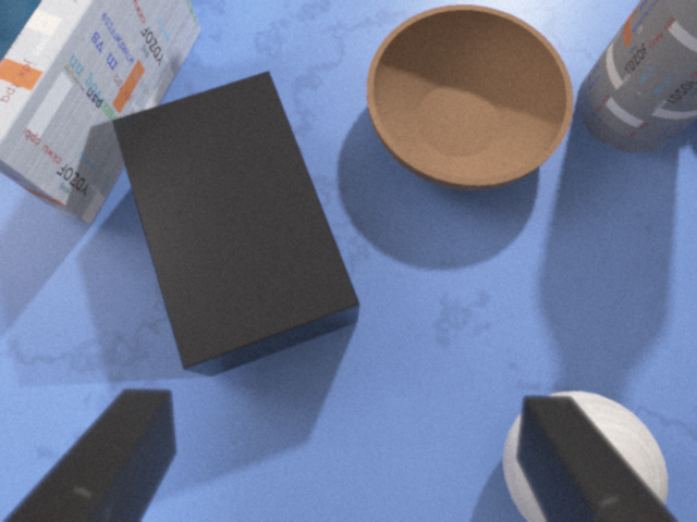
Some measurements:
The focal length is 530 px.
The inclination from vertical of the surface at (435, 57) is 55 deg.
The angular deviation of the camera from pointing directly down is 16 deg.
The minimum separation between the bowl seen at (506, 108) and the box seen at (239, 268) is 0.044 m.
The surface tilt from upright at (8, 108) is 90 deg.
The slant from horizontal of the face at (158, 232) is 0 deg.
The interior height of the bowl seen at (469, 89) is 0.031 m.
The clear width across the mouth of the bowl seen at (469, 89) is 0.105 m.
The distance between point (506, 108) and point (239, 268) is 0.190 m.
